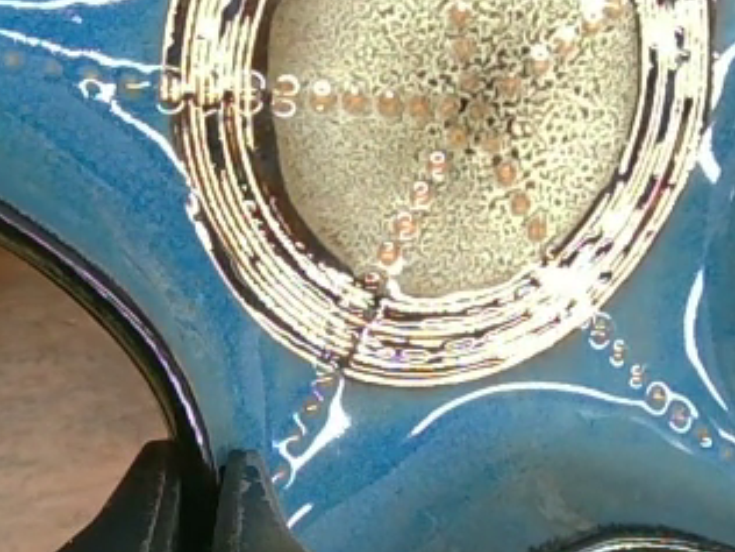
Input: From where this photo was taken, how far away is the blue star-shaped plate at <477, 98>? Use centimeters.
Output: 16 cm.
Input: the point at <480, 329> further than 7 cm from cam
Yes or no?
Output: Yes.
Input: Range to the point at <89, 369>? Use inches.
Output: 9 in.
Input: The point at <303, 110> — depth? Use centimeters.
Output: 14 cm.
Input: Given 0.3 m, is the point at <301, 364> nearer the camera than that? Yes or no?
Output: Yes.
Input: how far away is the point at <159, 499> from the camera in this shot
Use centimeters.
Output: 11 cm.
